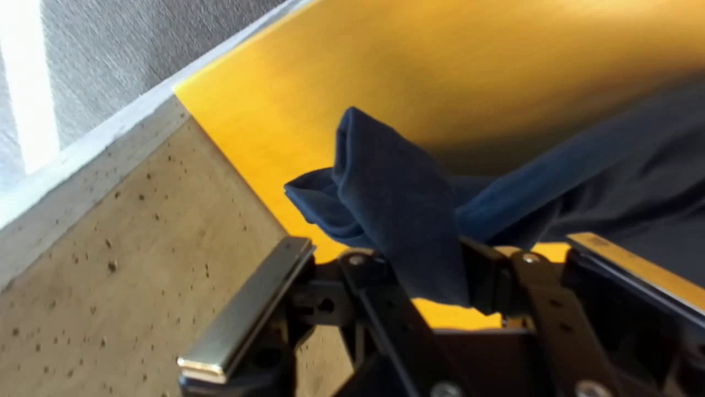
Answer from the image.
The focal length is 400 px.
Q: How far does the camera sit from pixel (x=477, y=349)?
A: I'd estimate 9.1 cm.
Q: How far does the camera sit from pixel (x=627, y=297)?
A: I'd estimate 11.2 cm.
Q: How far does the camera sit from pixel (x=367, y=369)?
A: I'd estimate 8.3 cm.
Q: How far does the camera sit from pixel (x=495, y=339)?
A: I'd estimate 9.3 cm.
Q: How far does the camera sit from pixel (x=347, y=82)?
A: I'd estimate 32.5 cm.
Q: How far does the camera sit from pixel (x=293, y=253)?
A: I'd estimate 12.9 cm.
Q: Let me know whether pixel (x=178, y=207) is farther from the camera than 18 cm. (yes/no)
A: Yes.
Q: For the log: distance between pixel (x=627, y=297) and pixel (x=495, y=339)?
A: Estimated: 4.7 cm.
